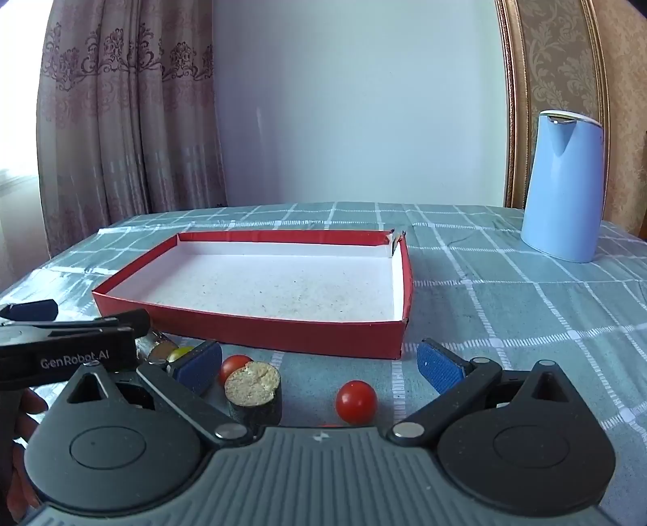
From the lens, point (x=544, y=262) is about 0.351 meters away.
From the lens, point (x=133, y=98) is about 0.827 meters away.
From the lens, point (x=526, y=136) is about 0.730 meters away.
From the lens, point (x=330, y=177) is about 1.188 meters away.
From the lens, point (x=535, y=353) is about 0.198 meters away.
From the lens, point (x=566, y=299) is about 0.260 meters away.
